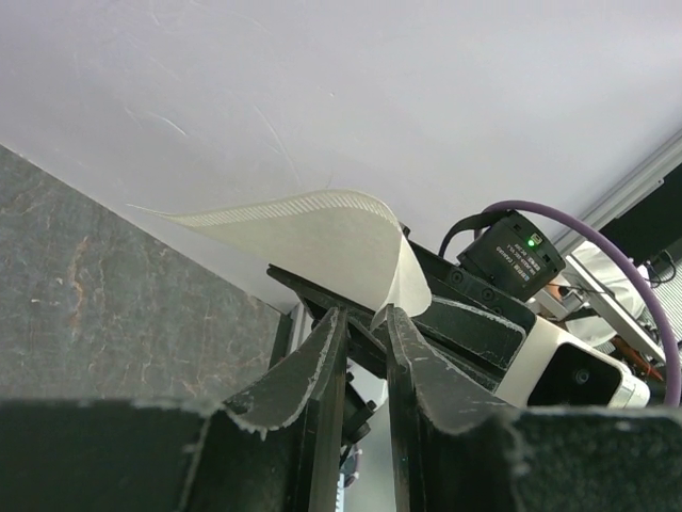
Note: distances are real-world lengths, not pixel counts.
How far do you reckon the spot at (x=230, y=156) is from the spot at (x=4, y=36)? About 354 millimetres apart.
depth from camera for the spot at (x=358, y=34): Maybe 679 millimetres.
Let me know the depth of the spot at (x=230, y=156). Estimated at 783 millimetres.
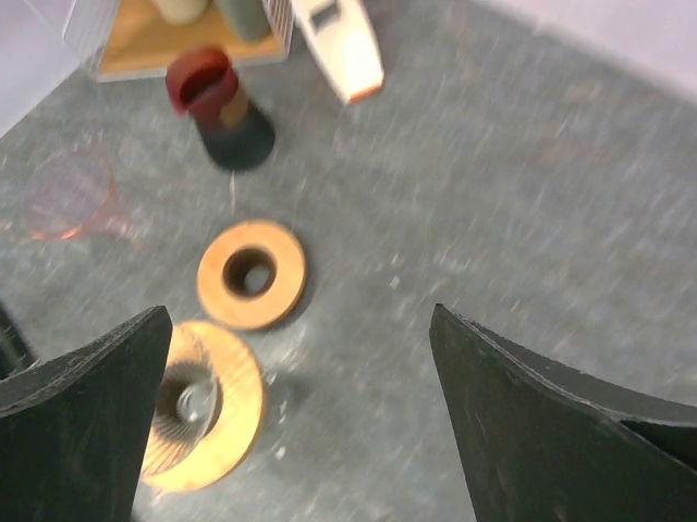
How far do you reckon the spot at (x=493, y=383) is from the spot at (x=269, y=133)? About 509 millimetres apart.
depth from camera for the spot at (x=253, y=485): Maybe 445 millimetres.
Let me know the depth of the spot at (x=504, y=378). Estimated at 99 millimetres.
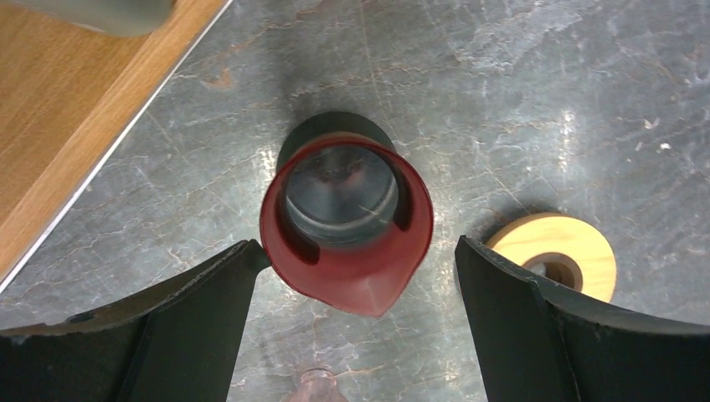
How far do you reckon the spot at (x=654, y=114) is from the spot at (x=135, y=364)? About 369 millimetres apart.
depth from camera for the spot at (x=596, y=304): Maybe 83 millimetres.
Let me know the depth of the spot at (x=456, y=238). Estimated at 299 millimetres.
